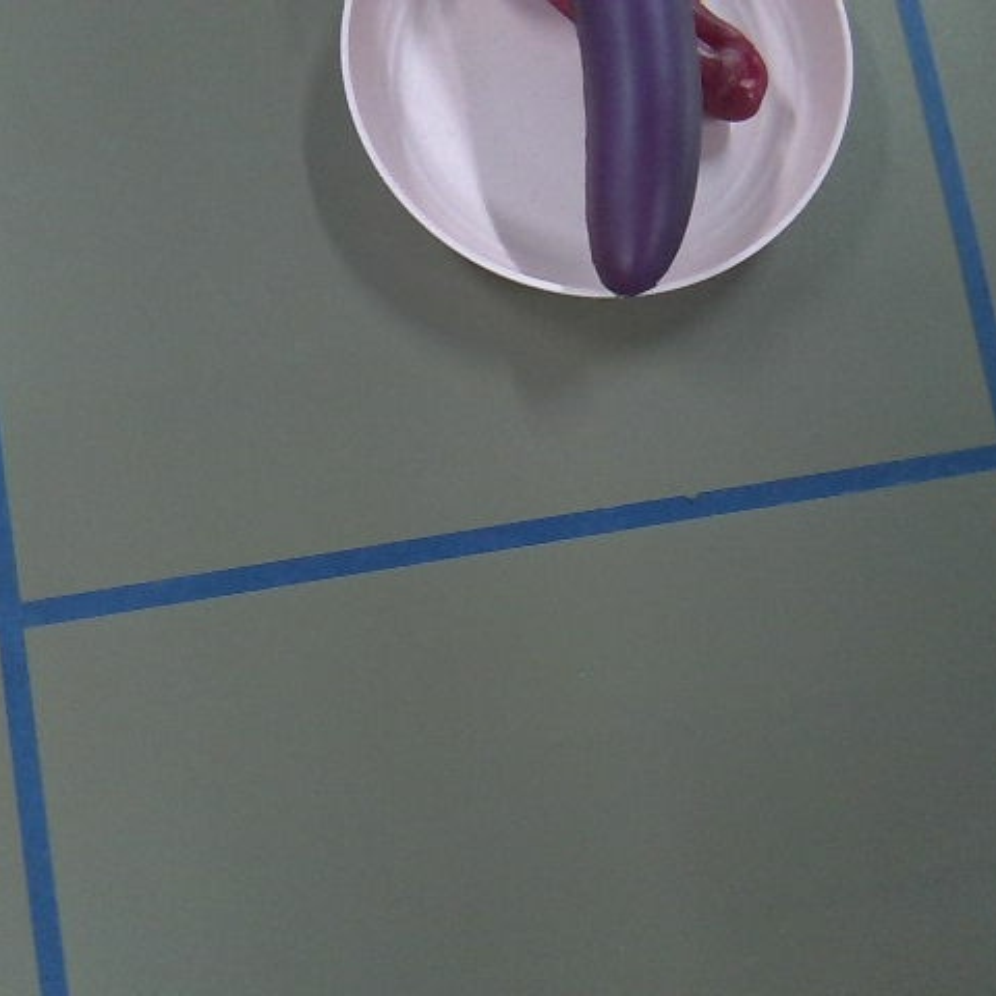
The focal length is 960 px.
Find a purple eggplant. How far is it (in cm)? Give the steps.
Location: (638, 42)
Endpoints: (585, 149), (699, 144)
Span in pixels = √((699 - 585)² + (149 - 144)²) = 114 px
Physical span ≈ 4.0 cm
Depth = focal length × physical span / span in pixels = 960 × 4.0 / 114 = 33.7 cm
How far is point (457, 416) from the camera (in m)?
0.39
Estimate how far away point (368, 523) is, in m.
0.38
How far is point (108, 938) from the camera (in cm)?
36.0
